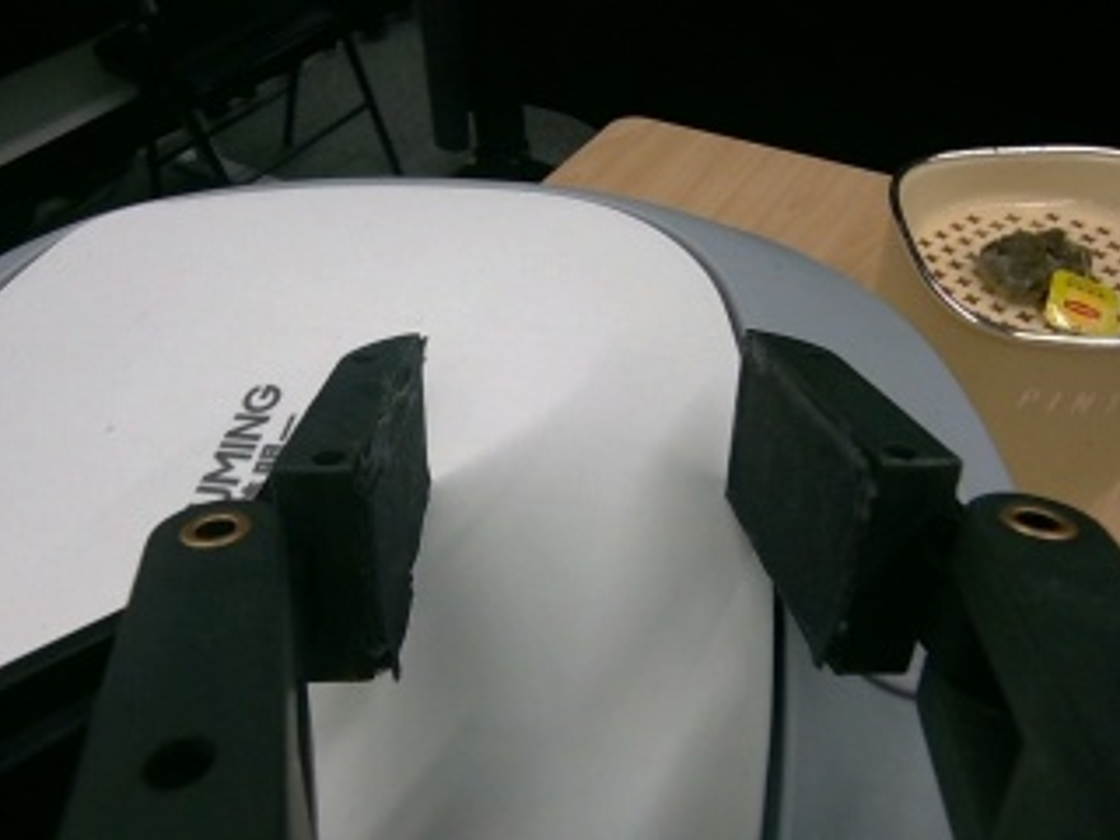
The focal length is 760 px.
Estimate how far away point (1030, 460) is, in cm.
33.9
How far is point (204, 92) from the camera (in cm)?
154.9
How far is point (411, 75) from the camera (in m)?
2.318
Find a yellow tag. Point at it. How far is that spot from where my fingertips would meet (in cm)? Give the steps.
Where the fingertips would meet: at (565, 387), depth ≈ 10.8 cm
Yellow tag: at (1083, 306), depth ≈ 32.7 cm
Forward = object depth − fingertip depth = 32.7 − 10.8 = 21.9 cm
Right of the fingertips ≈ 23.4 cm
Down from the fingertips ≈ -4.5 cm
Straight-line distance = √(forward² + right² + down²) = √(21.9² + 23.4² + (-4.5)²) = 32.4 cm
